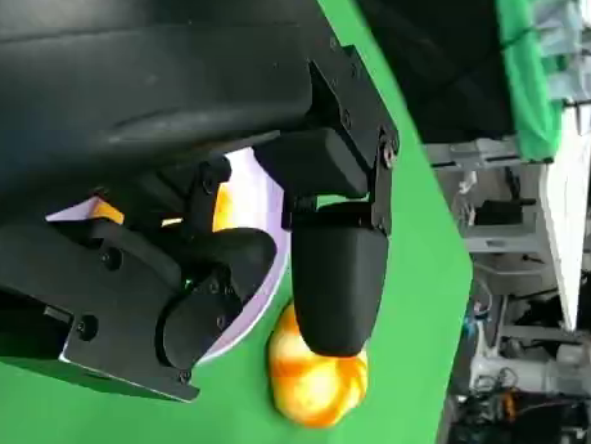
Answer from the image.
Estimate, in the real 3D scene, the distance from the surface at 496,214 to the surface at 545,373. 3.2 ft
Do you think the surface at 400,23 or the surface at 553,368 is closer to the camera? the surface at 400,23
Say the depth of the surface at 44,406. 0.8 ft
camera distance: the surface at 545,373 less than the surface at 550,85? no
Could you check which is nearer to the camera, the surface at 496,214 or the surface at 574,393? the surface at 574,393
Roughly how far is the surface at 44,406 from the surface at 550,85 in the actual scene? 3.1 ft
